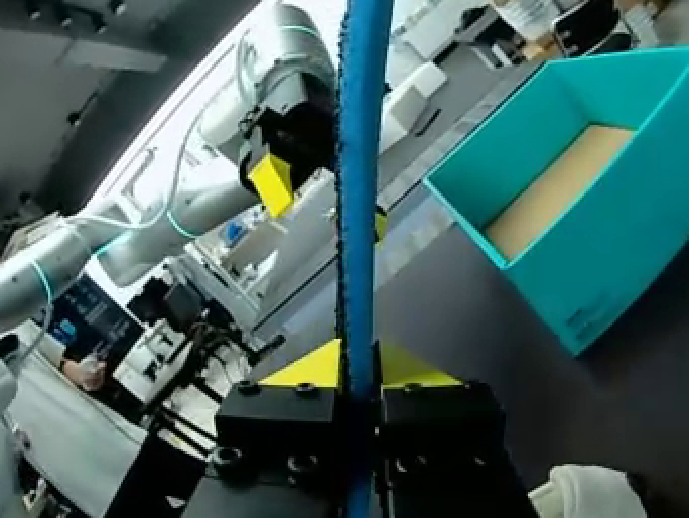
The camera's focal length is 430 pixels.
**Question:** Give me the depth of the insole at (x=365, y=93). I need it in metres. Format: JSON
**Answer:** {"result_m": 0.072}

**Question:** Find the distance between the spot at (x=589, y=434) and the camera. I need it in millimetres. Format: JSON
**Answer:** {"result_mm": 292}

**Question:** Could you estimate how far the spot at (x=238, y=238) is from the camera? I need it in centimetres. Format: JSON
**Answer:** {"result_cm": 478.3}

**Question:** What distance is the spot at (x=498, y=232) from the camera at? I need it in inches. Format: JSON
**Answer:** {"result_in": 25.3}

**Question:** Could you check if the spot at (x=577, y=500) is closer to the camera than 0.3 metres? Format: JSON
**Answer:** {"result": true}

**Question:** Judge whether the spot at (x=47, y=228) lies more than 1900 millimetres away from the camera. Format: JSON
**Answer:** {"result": true}

